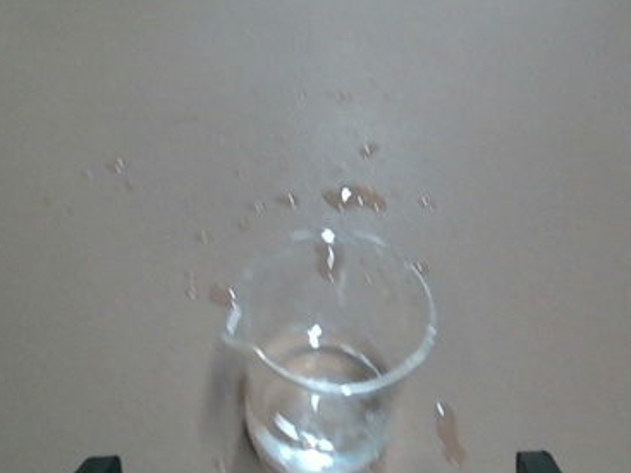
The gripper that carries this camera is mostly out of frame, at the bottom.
[request] What distance lies between the cup and the tips of the gripper?
(A) 8.5 cm (B) 13.1 cm
[reply] A
